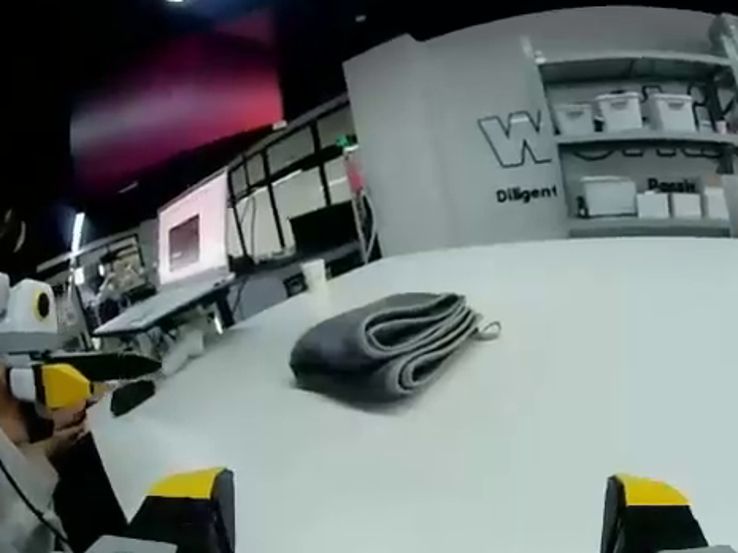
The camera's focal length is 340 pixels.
- What depth would a depth sensor at the camera report for pixel [169, 240]?
(A) 3.79 m (B) 0.80 m (C) 8.22 m (D) 1.75 m
- B
- Please estimate how far pixel [557, 205] lies from pixel [169, 240].
(A) 5.42 m (B) 2.67 m
- B
- farther from camera: pixel [413, 239] or pixel [335, 401]?
(A) pixel [413, 239] (B) pixel [335, 401]
- A
- How far away from the viewer does pixel [305, 502] sit?
(A) 0.09 m (B) 0.20 m (C) 0.04 m (D) 0.02 m
- B
- How far is pixel [462, 54] from where the picture was taken?
(A) 1.18 m (B) 2.46 m
- B
- What depth does the camera see pixel [375, 189] at?
(A) 1.84 m (B) 3.07 m
- B
- Tell me the distance from the viewpoint to pixel [557, 205].
(A) 2.41 m (B) 4.58 m (C) 1.27 m (D) 8.69 m
- A
- Compute the norm of the vector from pixel [305, 502] to pixel [375, 189].
(A) 4.69 m (B) 1.96 m (C) 3.03 m (D) 1.26 m
- C
